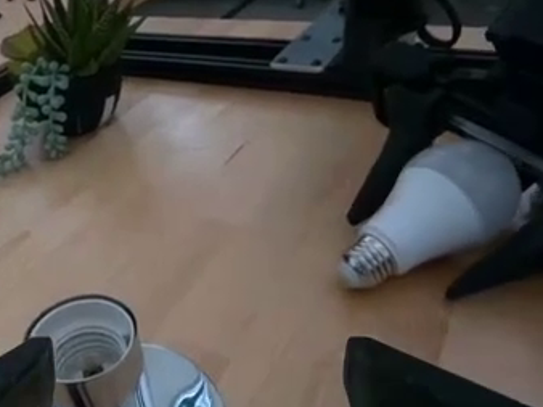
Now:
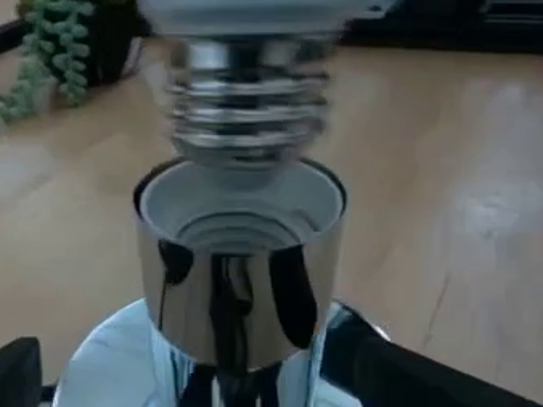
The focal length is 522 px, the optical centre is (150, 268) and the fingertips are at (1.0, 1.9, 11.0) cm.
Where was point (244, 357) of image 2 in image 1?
out of view
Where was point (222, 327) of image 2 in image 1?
[73, 392]
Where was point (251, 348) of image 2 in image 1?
[94, 400]
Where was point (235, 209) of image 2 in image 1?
[89, 330]
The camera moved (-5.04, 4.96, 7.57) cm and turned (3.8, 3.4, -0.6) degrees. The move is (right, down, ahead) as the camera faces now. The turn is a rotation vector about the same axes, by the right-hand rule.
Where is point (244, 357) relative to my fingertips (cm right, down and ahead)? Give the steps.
Same point in image 1: out of view, so can't triangulate
Estimated depth ≈ 9.9 cm
Right of the camera = (x - centre x) × depth / focal length = (244 - 150) × 9.9 / 522 = 1.8 cm
Down from the camera = (y - centre y) × depth / focal length = (357 - 268) × 9.9 / 522 = 1.7 cm
Offset = (right, down, depth) - fingertips = (1.8, 1.7, 9.9) - (1.0, 1.9, 11.0) = (0.8, -0.2, -1.1) cm
Between the fingers? yes
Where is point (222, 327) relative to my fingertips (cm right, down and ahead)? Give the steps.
Same point in image 1: (73, 392)
Lens distortion: small
Without the rotation = (73, 392) rotated by (-3.8, -3.4, 0.6) degrees = (38, 430)
Shift in x = 38 - 222 = -184 px
Pixels from centre = 38 - 150 = -112 px
Depth = (focal length × move right - pixels from centre × move ahead) / shift = (522 × (-5.04) - (-112) × 7.57) / (-184) = (-2630.88 - (-847.84)) / (-184) = -1783.04 / (-184) = 9.7 cm
Right of the camera = (x - centre x) × depth / focal length = (222 - 150) × 9.7 / 522 = 1.3 cm
Down from the camera = (y - centre y) × depth / focal length = (327 - 268) × 9.7 / 522 = 1.1 cm
Offset = (right, down, depth) - fingertips = (1.3, 1.1, 9.7) - (1.0, 1.9, 11.0) = (0.3, -0.8, -1.3) cm
Between the fingers? maybe
